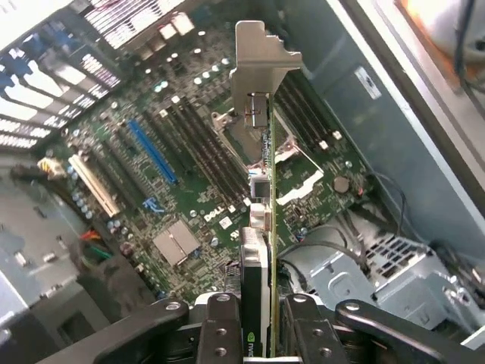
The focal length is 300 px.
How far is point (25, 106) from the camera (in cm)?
28.4
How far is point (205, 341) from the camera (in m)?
0.077
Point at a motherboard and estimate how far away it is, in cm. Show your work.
Pixel: (161, 162)
Opposite edges: (99, 232), (309, 84)
Apparent span = sqrt((309 - 99)^2 + (232 - 84)^2) = 257 px
True span: about 31.4 cm
Depth = focal length * true span / apparent span = 300 * 31.4 / 257 = 36.7 cm
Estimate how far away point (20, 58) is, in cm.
24.4
